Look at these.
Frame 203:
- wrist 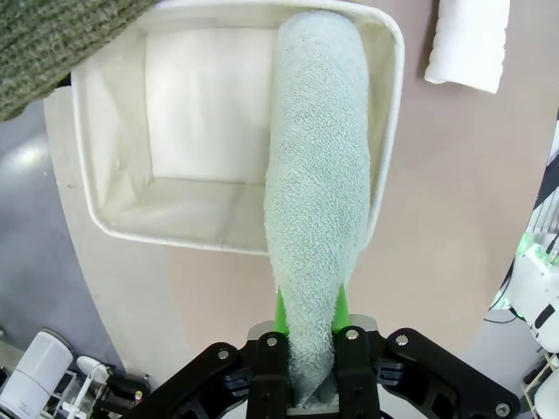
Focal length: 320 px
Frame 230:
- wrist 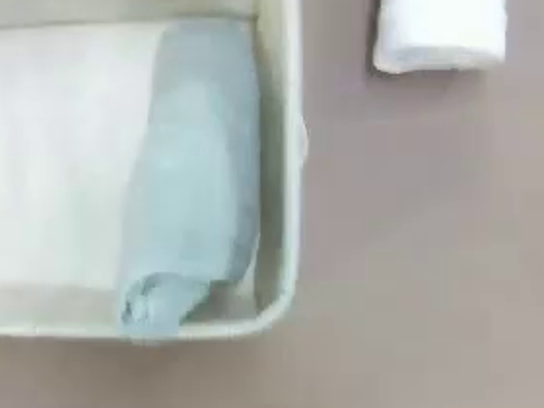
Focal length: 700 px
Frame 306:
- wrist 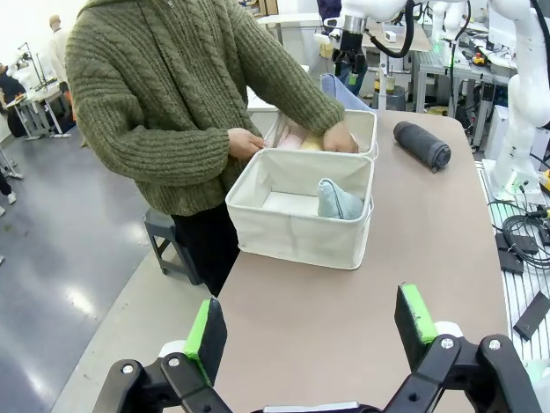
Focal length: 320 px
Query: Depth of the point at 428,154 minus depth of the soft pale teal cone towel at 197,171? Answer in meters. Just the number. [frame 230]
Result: 0.146
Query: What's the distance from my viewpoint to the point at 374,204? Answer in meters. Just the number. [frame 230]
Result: 0.506
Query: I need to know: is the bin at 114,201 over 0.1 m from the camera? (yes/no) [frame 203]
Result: yes
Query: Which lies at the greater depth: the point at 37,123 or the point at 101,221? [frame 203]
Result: point at 37,123
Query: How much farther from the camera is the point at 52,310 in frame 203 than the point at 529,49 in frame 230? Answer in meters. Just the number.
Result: 1.440
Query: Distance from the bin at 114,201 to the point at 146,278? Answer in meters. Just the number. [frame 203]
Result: 1.518
